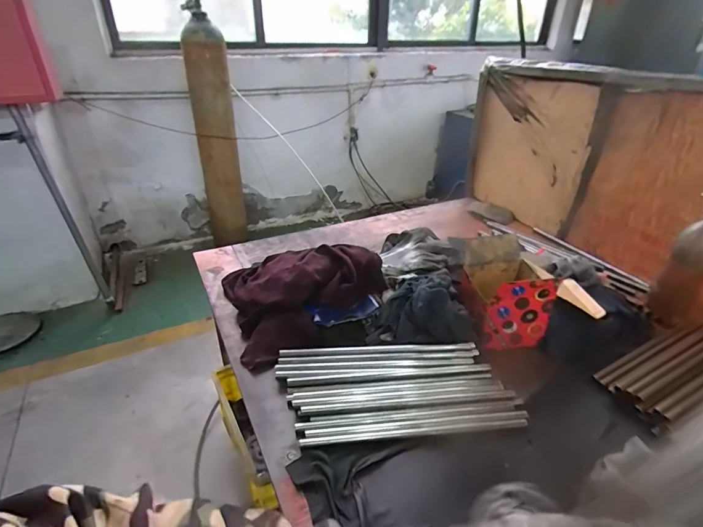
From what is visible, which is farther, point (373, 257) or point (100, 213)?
point (100, 213)

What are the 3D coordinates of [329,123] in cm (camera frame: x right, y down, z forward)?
(-14.1, -89.0, 249.7)

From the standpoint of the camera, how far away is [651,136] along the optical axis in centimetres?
89.9

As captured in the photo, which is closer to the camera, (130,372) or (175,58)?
(130,372)

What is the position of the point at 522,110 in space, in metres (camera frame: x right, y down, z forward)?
(0.509, -0.456, 1.183)

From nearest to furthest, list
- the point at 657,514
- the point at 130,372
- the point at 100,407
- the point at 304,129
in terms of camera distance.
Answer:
the point at 657,514 < the point at 100,407 < the point at 130,372 < the point at 304,129

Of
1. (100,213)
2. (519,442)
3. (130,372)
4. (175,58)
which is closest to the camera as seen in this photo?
(519,442)

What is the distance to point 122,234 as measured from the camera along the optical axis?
2.12m

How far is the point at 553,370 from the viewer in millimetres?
730

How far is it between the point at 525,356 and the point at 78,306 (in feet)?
6.25

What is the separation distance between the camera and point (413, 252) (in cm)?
90.7

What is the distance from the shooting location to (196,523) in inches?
12.51

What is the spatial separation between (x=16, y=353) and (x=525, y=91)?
85.77 inches

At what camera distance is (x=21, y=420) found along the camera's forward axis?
52.95 inches

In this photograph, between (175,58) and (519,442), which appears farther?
(175,58)

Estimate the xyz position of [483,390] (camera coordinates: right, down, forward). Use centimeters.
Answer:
(22.2, 21.3, 66.3)

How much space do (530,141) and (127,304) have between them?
5.884 ft

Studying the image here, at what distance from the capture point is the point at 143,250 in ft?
7.29

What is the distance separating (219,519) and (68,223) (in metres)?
1.76

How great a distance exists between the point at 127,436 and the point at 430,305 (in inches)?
49.15

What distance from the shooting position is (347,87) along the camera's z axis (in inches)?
97.85

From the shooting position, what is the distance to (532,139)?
3.908 feet

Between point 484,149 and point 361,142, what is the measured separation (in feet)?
4.93
